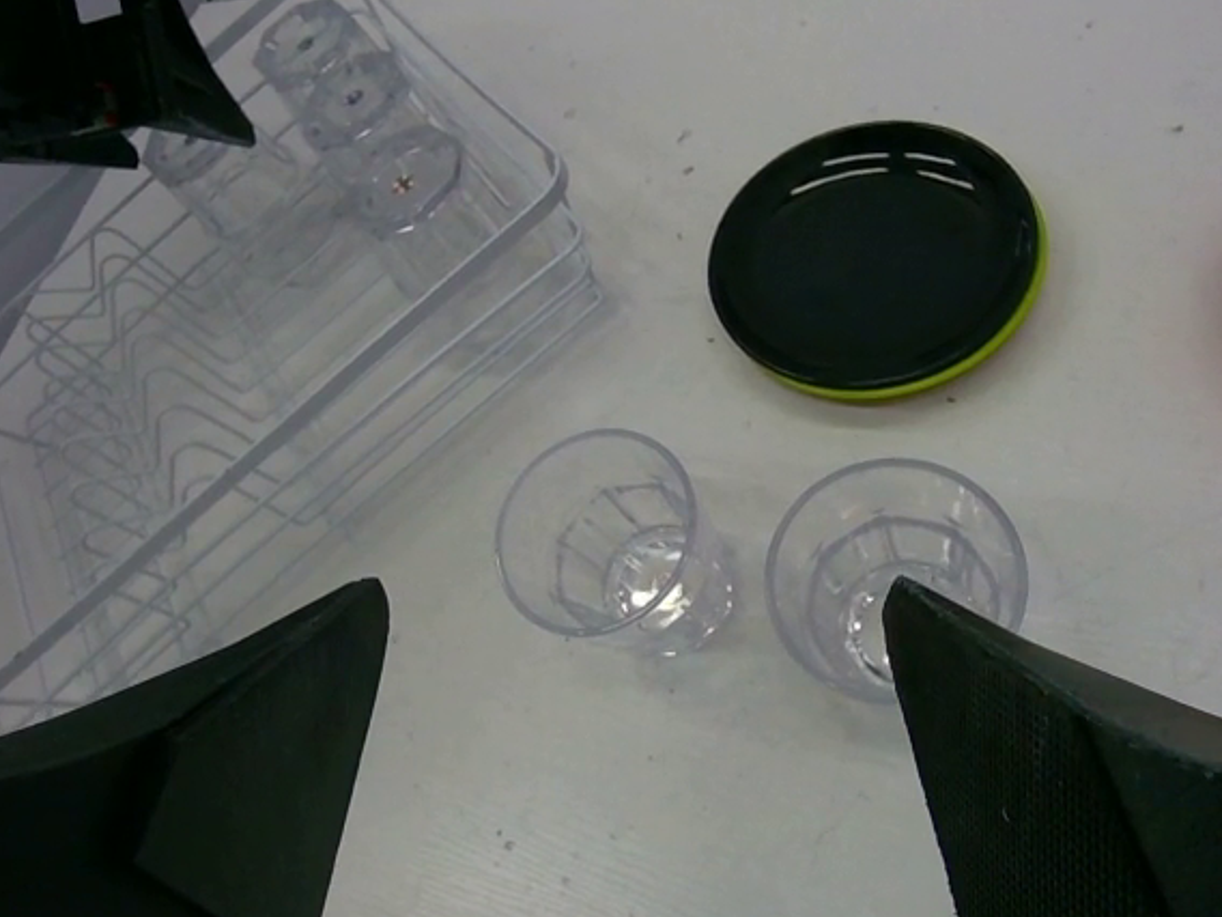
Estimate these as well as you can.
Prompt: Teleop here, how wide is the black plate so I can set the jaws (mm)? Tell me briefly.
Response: 145 mm, roughly.

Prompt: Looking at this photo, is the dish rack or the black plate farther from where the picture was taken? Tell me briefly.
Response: The more distant is the dish rack.

